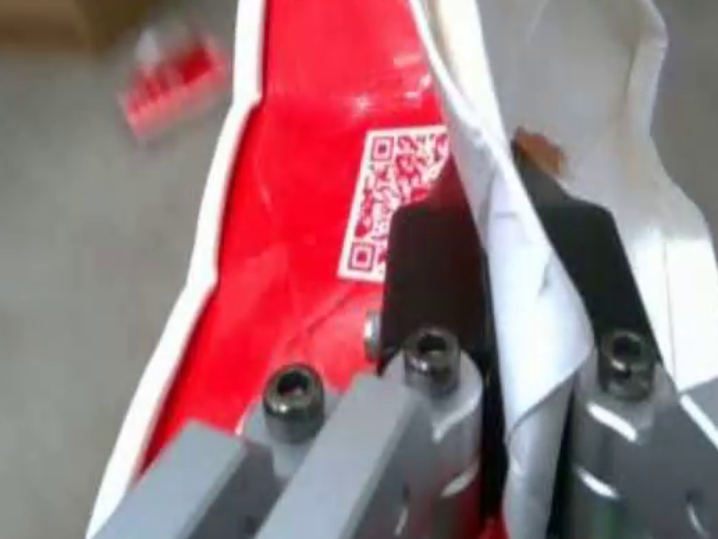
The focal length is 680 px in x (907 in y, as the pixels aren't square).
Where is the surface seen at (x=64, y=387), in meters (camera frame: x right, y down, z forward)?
(-0.275, 0.082, 0.681)

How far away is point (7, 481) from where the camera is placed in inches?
24.44

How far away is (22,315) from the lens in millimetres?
755

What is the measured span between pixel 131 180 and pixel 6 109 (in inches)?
11.35

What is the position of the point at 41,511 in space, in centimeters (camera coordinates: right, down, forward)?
(-25.7, 14.6, 59.6)

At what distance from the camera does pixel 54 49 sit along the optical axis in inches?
44.52

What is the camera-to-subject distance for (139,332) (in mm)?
711

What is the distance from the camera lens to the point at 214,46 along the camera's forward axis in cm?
99.8

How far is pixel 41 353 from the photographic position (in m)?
0.714

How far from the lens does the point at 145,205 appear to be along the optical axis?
0.847 metres

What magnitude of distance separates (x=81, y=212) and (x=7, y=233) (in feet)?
0.270

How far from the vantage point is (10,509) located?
60.4cm

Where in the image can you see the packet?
(317, 81)
